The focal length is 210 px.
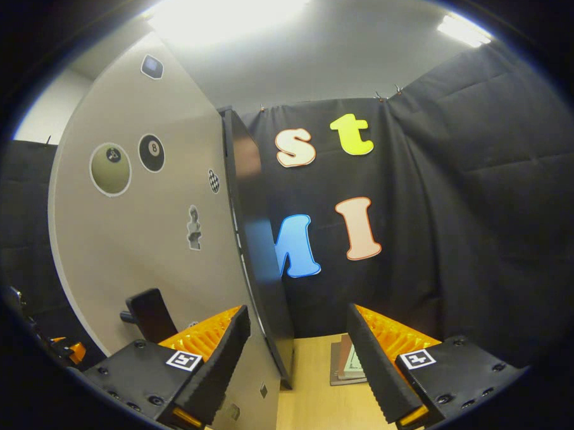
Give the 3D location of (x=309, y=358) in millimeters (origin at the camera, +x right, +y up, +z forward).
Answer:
(77, -606, 571)

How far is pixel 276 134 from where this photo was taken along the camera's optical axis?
894 mm

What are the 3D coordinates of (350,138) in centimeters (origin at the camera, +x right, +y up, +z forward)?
(29.3, 41.6, 85.7)

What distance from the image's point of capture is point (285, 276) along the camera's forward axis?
78.3 centimetres

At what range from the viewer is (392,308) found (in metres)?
0.71

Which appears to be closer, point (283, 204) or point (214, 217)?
point (214, 217)

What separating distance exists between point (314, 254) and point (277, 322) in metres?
0.38

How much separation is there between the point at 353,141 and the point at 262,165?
0.44 meters

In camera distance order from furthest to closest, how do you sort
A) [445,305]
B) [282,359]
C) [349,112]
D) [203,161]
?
[349,112] → [445,305] → [282,359] → [203,161]

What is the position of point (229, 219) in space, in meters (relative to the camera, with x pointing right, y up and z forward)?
(-0.105, -0.008, 0.355)

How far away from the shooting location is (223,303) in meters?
0.24

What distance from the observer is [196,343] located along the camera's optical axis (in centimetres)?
8.1

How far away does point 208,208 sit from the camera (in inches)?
10.90

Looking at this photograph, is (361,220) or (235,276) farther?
(361,220)

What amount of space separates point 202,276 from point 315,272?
24.78 inches

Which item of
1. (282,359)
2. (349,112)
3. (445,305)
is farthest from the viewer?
(349,112)

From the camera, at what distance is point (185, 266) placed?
0.19 meters

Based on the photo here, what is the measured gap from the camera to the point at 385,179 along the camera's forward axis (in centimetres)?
80.2

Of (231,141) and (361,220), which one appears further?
(361,220)

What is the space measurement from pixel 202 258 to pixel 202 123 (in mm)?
253

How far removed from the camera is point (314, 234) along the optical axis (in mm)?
801

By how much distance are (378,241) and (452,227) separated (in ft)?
1.08

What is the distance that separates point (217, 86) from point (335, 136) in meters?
1.22
